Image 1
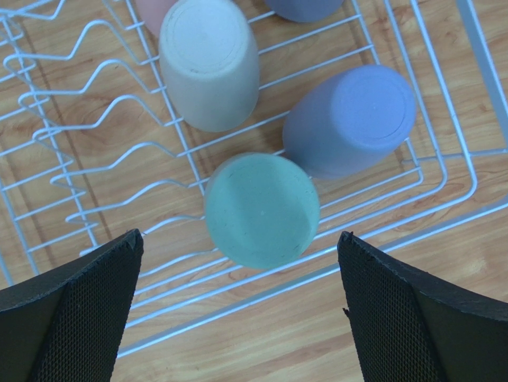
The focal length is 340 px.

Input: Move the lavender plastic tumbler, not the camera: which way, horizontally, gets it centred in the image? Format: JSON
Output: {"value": "left"}
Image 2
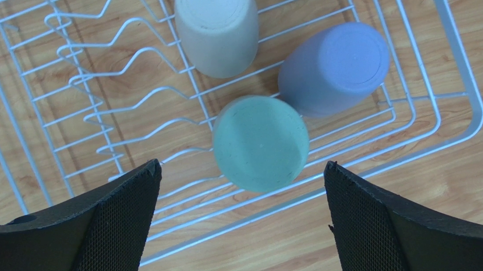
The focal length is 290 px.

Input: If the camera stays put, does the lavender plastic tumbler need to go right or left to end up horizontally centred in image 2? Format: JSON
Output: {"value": "left"}
